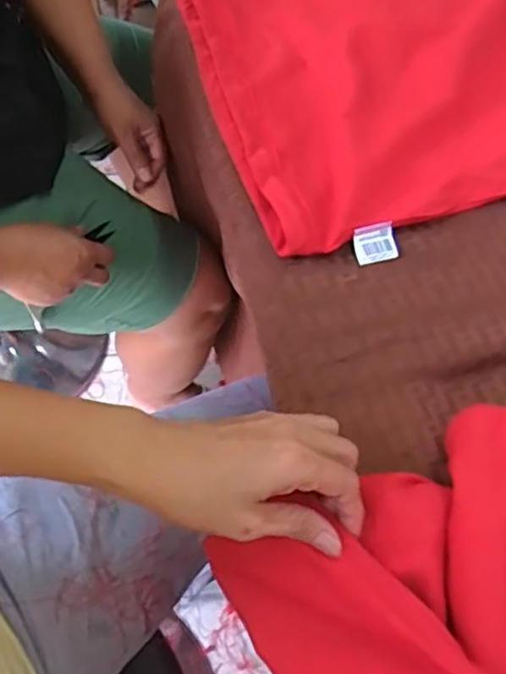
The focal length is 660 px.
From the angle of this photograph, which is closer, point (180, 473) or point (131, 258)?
point (180, 473)

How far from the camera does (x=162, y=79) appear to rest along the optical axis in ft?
2.269

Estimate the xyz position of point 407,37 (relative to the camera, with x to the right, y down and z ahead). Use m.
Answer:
(0.150, -0.291, 0.625)

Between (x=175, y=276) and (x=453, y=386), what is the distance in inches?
13.95

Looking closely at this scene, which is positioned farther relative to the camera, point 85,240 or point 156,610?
point 85,240

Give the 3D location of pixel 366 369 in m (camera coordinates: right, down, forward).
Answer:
(0.083, 0.024, 0.482)

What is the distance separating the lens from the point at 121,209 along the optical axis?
28.44 inches

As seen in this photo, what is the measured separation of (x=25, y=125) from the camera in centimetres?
58.3

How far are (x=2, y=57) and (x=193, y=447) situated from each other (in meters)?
0.397

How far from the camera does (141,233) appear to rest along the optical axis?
0.728 m

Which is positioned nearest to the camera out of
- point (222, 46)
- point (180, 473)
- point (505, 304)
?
point (180, 473)

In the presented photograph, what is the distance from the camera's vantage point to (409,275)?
523mm

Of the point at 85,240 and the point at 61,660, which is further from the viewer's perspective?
the point at 85,240

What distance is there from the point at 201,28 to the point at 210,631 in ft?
2.734

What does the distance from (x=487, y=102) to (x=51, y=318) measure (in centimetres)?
49.6

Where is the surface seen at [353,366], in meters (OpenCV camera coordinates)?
(0.073, 0.021, 0.481)

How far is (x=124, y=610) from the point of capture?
1.746 ft

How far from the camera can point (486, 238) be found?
54.6 centimetres

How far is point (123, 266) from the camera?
71.1 cm

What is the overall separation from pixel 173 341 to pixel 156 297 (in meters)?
0.086

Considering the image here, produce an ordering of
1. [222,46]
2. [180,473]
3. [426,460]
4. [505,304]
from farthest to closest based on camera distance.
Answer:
1. [222,46]
2. [505,304]
3. [426,460]
4. [180,473]

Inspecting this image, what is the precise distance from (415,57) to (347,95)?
8.8cm

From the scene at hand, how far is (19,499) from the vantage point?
52.1cm
